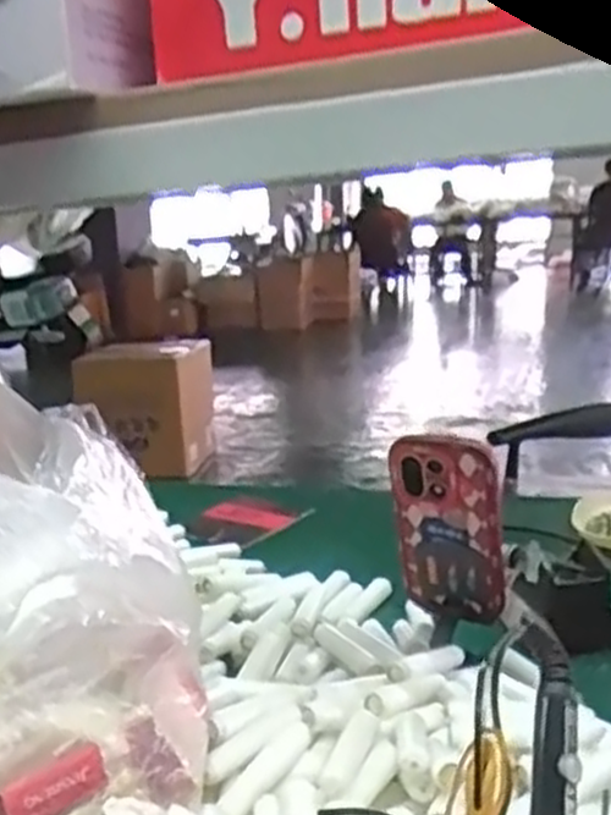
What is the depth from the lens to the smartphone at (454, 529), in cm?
72.9
